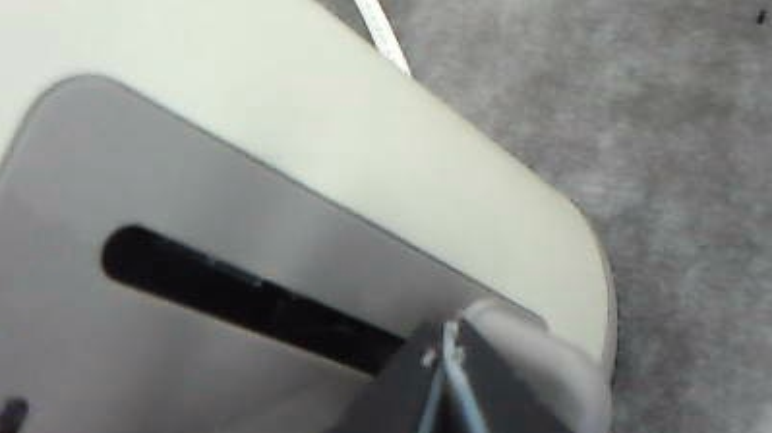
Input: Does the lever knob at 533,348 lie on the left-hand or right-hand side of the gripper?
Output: right
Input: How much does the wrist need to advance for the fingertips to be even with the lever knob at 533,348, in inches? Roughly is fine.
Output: 1
